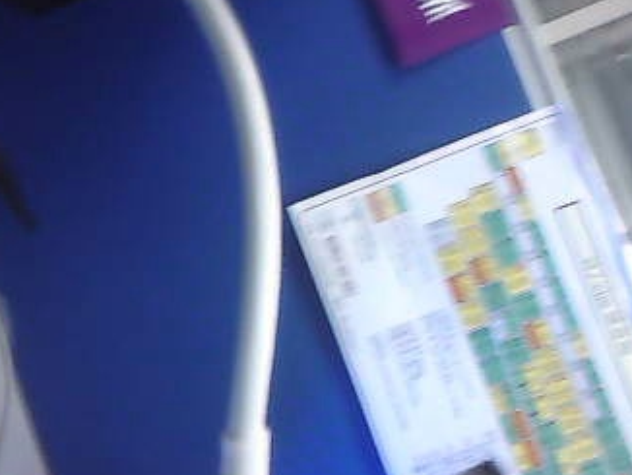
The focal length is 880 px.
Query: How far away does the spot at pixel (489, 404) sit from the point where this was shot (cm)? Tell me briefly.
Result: Depth: 61.6 cm.
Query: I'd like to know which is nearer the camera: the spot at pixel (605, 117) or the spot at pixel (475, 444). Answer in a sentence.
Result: The spot at pixel (475, 444) sits closer.
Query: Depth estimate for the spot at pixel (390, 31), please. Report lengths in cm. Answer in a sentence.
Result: It's roughly 62.7 cm from the lens.
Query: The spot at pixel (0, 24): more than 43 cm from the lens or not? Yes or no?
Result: Yes
